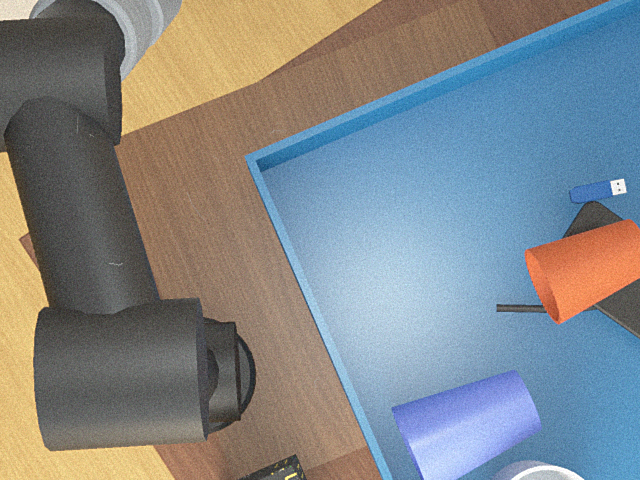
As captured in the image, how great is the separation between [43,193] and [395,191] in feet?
1.750

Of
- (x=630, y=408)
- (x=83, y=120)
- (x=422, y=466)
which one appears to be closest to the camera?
(x=83, y=120)

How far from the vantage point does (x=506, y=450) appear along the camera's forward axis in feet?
4.100

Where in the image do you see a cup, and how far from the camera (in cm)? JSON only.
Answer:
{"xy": [584, 268], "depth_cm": 116.6}

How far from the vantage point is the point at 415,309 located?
4.141 feet

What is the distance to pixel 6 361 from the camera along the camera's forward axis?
6.659 ft

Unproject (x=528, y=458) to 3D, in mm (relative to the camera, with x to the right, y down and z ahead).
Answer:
(177, 185, 1249)

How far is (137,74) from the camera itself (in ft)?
6.798

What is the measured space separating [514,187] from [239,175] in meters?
0.238

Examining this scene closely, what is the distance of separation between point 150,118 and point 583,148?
0.921 meters

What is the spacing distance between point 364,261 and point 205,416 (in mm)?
511

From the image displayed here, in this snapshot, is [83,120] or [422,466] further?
[422,466]

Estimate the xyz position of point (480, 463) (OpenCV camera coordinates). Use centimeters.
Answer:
(13.1, 18.2, 119.8)

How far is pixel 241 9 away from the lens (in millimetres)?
2082

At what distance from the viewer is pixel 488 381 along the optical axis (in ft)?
3.953

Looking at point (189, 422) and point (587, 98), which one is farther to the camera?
point (587, 98)

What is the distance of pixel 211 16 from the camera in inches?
81.93

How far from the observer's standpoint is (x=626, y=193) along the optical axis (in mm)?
1273
